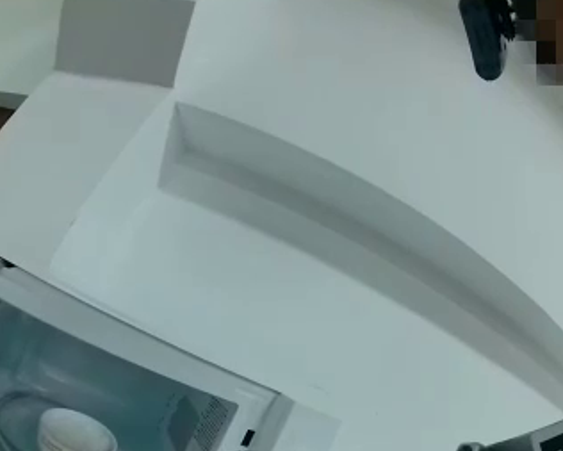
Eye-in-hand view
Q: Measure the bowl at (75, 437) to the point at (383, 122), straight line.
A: 87.3 cm.
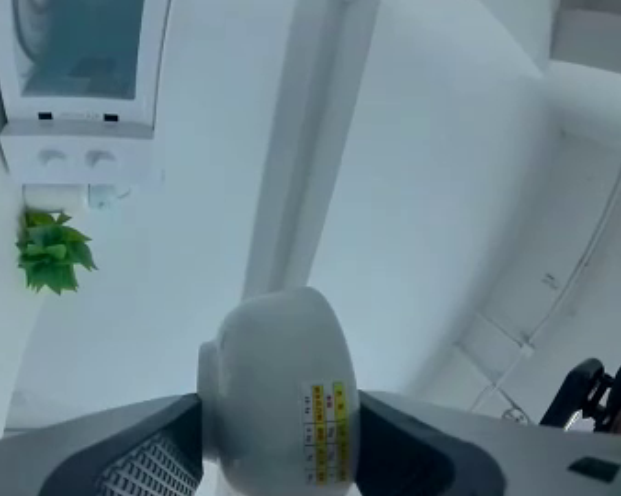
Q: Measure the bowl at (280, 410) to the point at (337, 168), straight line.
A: 70.3 cm.
